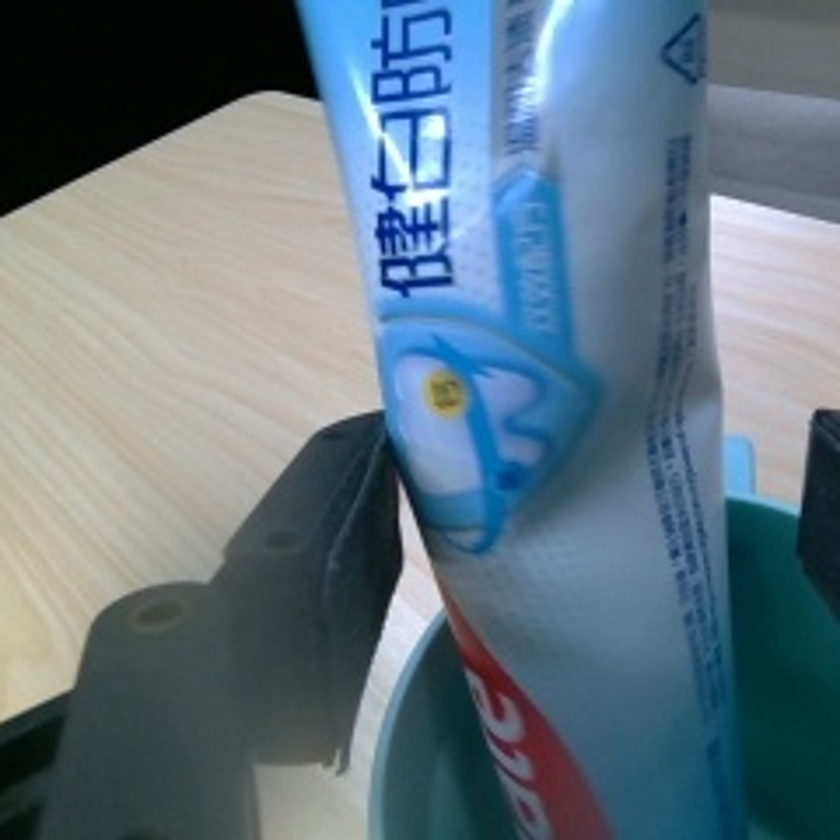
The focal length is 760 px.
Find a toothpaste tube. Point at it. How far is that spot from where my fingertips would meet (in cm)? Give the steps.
Where the fingertips would meet: pixel (594, 463), depth ≈ 11.2 cm
Toothpaste tube: pixel (516, 106), depth ≈ 6.9 cm
Forward = object depth - fingertip depth = 6.9 - 11.2 = -4.3 cm
Right of the fingertips ≈ -1.0 cm
Down from the fingertips ≈ -3.5 cm
Distance = √(forward² + right² + down²) = √((-4.3)² + (-1.0)² + (-3.5)²) = 5.6 cm
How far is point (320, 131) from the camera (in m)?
0.518
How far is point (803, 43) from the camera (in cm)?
125.3
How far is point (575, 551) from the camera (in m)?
0.082
